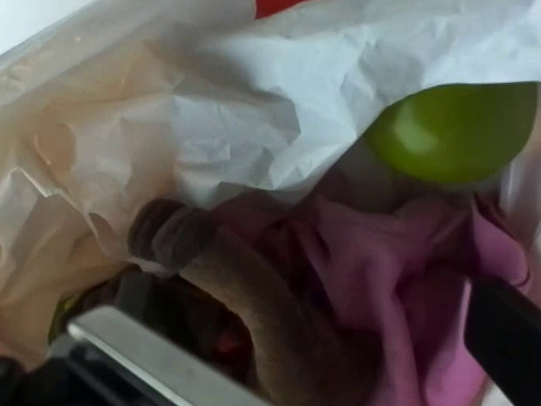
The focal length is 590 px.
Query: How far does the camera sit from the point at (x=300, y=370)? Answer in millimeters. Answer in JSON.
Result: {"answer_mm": 211}
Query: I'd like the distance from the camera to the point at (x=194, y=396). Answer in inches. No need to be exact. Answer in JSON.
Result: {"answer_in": 4}
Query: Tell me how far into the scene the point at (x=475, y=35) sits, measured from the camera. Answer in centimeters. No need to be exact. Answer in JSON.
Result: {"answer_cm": 17}
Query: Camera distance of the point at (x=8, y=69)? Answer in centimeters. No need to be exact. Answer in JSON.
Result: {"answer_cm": 21}
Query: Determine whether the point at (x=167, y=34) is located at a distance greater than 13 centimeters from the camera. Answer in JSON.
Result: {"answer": true}
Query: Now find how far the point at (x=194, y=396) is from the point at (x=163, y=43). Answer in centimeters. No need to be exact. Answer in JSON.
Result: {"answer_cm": 16}
